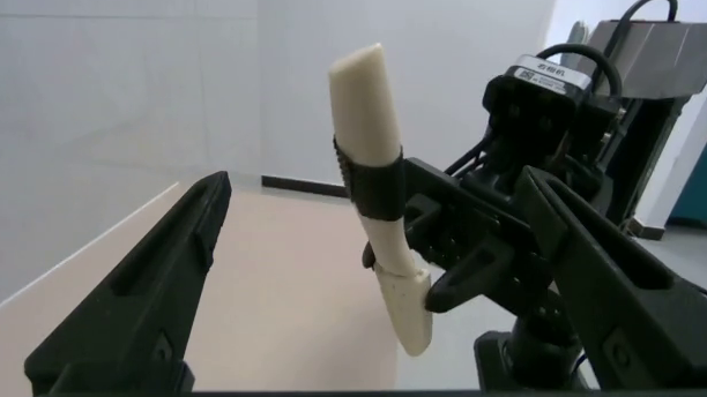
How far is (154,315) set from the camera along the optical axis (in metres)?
0.075

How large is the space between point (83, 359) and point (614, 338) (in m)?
0.104

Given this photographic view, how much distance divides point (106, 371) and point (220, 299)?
56.7 cm

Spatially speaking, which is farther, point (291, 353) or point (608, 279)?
point (291, 353)

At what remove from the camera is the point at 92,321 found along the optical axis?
7.0 cm

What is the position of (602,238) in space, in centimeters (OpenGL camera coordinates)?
(6.2, -1.0, -9.4)

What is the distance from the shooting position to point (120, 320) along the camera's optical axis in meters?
0.070

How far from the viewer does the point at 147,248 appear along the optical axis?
0.295 feet

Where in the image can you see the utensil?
(373, 142)

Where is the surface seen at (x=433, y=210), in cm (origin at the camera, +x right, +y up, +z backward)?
(5.1, -0.8, -24.0)

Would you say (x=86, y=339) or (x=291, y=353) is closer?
(x=86, y=339)

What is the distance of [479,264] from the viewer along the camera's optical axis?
20.8 centimetres

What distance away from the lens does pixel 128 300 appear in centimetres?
7.5

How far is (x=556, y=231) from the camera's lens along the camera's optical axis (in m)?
0.104

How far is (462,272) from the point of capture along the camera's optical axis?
0.668 feet

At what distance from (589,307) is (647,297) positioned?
16 mm

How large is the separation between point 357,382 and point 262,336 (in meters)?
0.150
